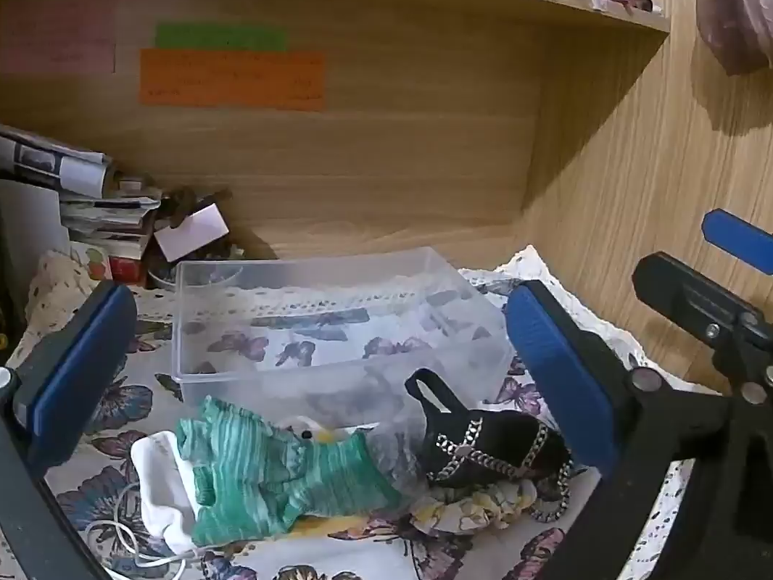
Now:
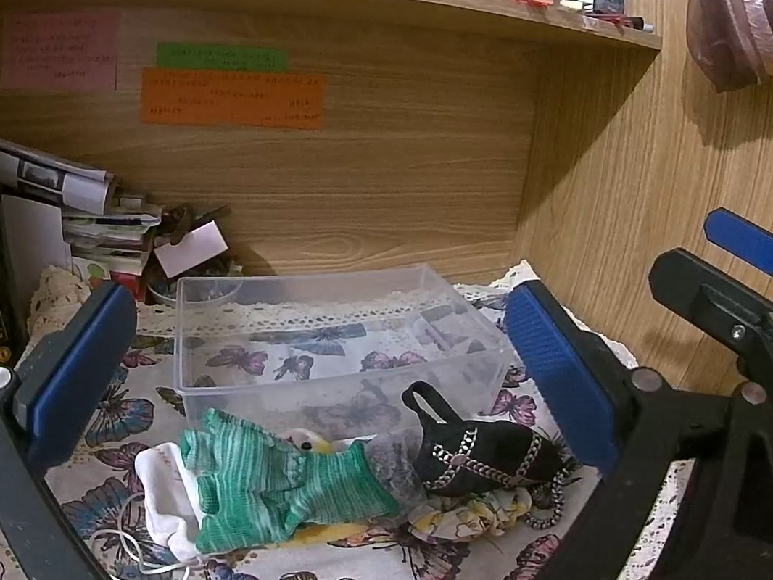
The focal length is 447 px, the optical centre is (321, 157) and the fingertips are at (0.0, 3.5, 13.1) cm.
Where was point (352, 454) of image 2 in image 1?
[354, 444]
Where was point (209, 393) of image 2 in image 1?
[209, 380]
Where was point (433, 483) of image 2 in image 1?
[436, 474]
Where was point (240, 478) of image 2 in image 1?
[237, 468]
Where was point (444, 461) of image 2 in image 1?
[448, 452]
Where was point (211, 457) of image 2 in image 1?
[208, 447]
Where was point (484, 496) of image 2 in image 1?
[488, 488]
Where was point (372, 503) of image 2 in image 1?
[373, 495]
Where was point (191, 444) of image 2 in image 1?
[187, 433]
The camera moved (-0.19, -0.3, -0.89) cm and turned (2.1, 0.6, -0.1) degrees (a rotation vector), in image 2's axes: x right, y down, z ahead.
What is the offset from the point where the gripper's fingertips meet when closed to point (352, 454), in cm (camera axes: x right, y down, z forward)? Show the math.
Match in image 1: (354, 444)
Lens distortion: too large to triangulate
Depth by eye ≈ 21.9 cm
Right of the camera ≈ 1.9 cm
Down from the camera ≈ 17.4 cm
Offset = (right, down, depth) − fingertips = (1.9, 17.4, 21.9) − (0.0, 3.5, 13.1) = (1.9, 13.9, 8.8) cm
Would the fingertips close on that exact spot? no
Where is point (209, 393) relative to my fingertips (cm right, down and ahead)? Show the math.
Match in image 1: (209, 380)
Lens distortion: too large to triangulate
Depth by eye ≈ 25.1 cm
Right of the camera ≈ -7.1 cm
Down from the camera ≈ 15.1 cm
Offset = (right, down, depth) − fingertips = (-7.1, 15.1, 25.1) − (0.0, 3.5, 13.1) = (-7.1, 11.6, 12.0) cm
Would the fingertips close on that exact spot? no
